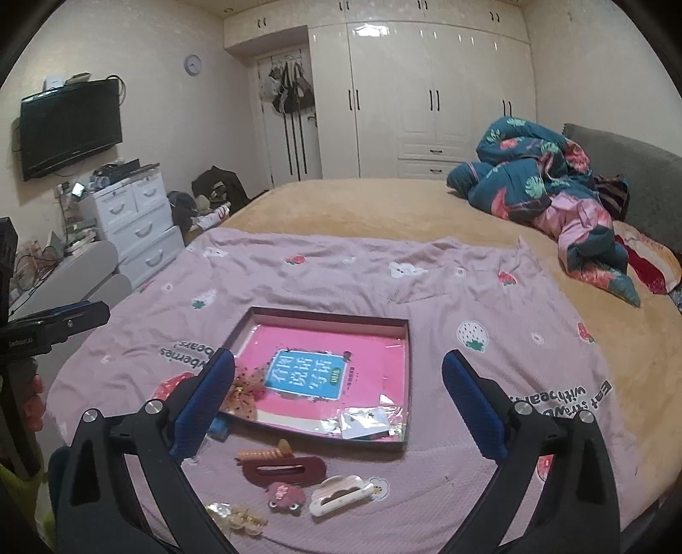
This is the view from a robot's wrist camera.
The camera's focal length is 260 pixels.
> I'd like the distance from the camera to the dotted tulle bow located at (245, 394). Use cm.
The dotted tulle bow located at (245, 394) sits about 34.1 centimetres away.
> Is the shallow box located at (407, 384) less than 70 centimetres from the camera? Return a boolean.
true
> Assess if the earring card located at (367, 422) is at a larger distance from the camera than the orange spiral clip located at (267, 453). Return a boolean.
true
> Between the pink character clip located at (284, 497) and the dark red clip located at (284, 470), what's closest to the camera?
The pink character clip is nearer.
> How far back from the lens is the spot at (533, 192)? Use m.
0.792 metres.
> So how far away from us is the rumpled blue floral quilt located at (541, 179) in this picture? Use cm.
That's 77.2 centimetres.
